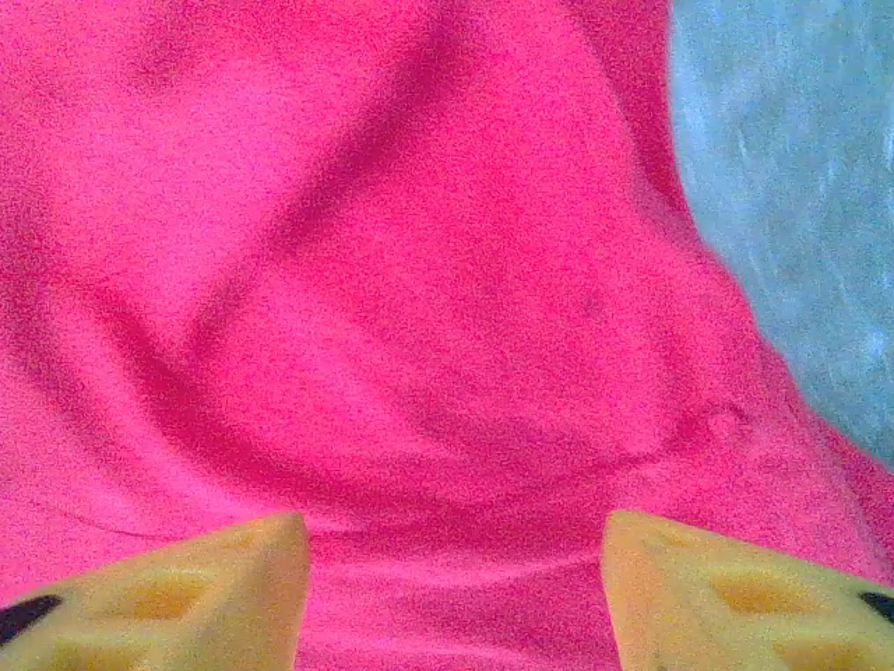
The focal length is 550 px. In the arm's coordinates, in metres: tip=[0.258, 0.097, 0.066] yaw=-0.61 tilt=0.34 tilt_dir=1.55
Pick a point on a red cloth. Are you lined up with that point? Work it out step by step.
Red cloth: pixel (358, 264)
Where the gripper would land: (490, 435)
Offset right in the image ≈ -0.035 m
Offset up in the image ≈ 0.044 m
Image right, in the arm's axes = (cos(yaw), sin(yaw)) = (cos(-0.61), sin(-0.61)) = (0.820, -0.573)
Image up, in the arm's axes = (-sin(yaw), cos(yaw)) = (0.573, 0.820)
Move = offset right × image right + offset up × image up = -0.035 × (0.820, -0.573) + 0.044 × (0.573, 0.820) = (-0.003, 0.056) m
Goal = tip + move = (0.258, 0.097) + (-0.003, 0.056) = (0.255, 0.153) m
Length of the move = √((-0.003)² + 0.056²) = 0.056 m
Lined up (within 0.02 m)? 0.056 ≥ 0.02, so no
